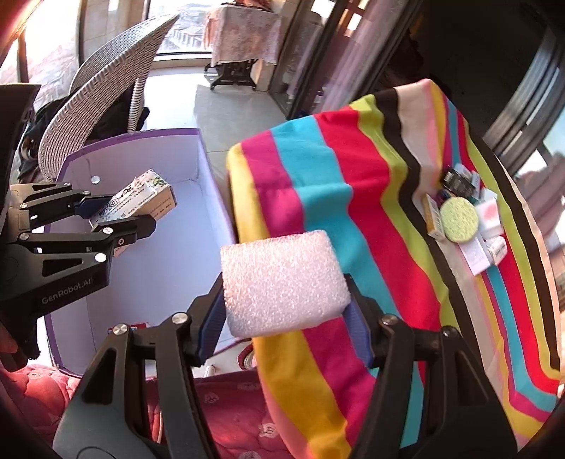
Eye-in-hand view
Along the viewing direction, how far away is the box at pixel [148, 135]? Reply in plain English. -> 26.8cm or so.
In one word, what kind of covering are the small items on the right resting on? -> Cloth
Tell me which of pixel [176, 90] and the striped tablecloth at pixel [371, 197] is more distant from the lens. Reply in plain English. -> Pixel [176, 90] is further.
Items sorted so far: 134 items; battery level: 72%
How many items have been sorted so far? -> So far, 134 items have been sorted.
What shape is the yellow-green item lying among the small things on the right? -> Round, like a disc
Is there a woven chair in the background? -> Yes, at the upper left
